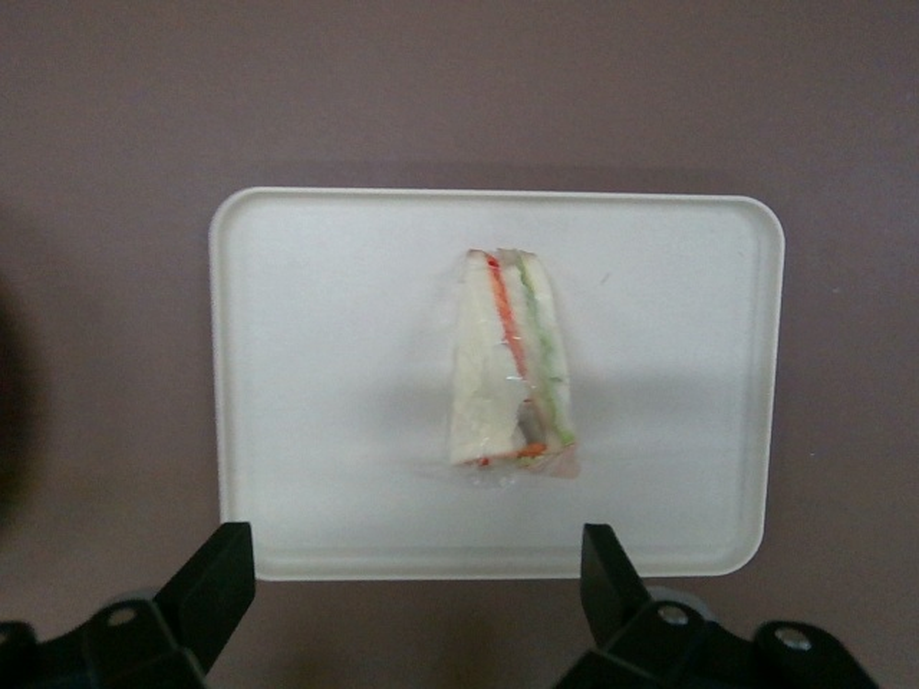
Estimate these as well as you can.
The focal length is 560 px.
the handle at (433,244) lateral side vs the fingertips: Handle not visible.
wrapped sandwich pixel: (510,368)
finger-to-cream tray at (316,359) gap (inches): 9.3
